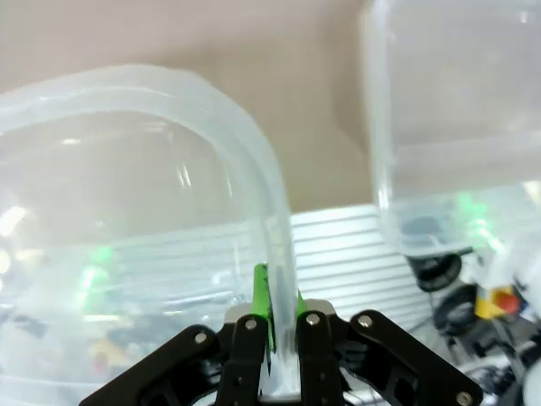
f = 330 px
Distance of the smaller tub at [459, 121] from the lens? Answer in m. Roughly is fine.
0.28 m.
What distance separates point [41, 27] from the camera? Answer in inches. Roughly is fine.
9 in.
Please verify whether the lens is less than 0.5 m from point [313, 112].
Yes.
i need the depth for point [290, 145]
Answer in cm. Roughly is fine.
29 cm.
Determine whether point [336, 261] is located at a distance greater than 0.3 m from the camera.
Yes.
